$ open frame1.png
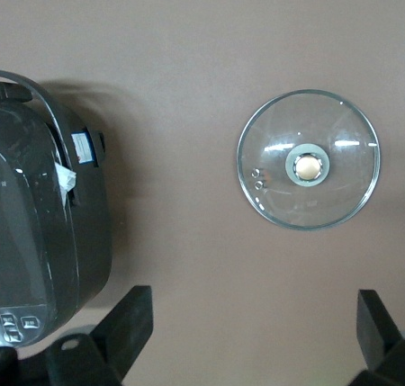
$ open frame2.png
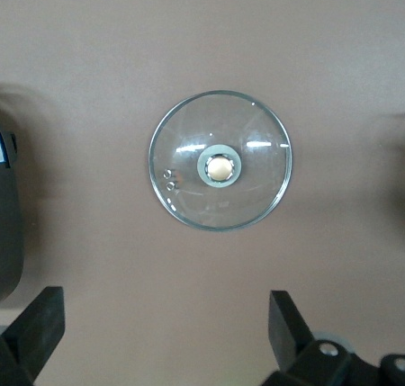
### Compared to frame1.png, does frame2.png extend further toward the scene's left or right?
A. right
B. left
A

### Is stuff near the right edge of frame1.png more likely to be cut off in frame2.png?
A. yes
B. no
B

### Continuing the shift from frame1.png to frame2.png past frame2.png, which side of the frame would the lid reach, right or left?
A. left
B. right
A

